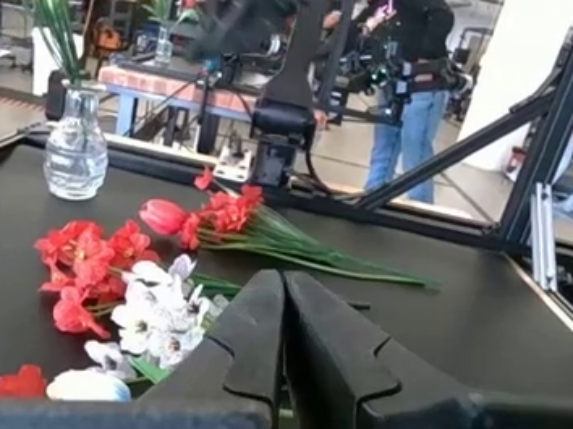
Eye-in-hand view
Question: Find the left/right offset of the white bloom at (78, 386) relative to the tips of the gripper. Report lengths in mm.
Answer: Left: 99 millimetres

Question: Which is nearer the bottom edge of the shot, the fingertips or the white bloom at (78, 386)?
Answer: The white bloom at (78, 386)

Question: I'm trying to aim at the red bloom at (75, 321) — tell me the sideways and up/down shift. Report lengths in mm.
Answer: Left: 130 millimetres, down: 153 millimetres

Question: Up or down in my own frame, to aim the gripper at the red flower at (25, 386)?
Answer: Down

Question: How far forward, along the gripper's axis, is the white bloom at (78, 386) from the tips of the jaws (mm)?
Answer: 141 millimetres

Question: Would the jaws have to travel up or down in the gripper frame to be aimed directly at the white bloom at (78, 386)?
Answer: Down

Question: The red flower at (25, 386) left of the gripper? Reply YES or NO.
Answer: YES

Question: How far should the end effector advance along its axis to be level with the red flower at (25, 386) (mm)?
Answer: 137 millimetres

